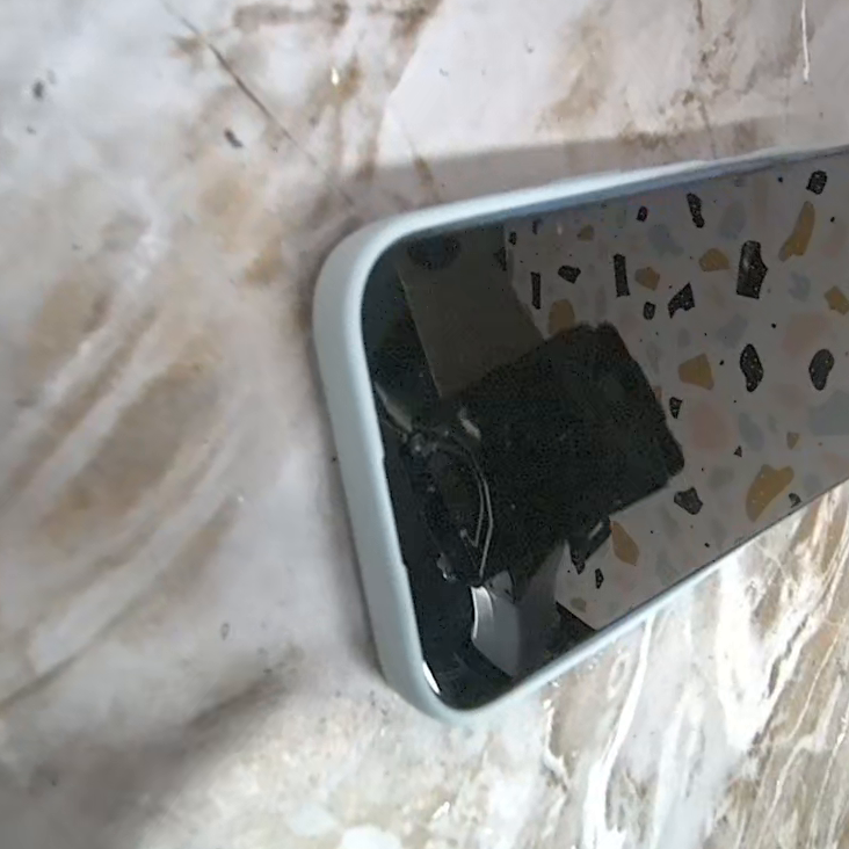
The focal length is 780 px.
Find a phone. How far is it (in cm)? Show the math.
Location: (608, 367)
Endpoints: (580, 179), (663, 599)
Size in the image = √((663 − 580)² + (599 − 179)²) = 428 px
Real size ≈ 7.2 cm
Distance from the camera = focal length × real size / size in the image = 780 × 7.2 / 428 = 13.1 cm
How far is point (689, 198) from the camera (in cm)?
14.6
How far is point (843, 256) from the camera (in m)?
0.18
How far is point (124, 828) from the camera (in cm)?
10.4
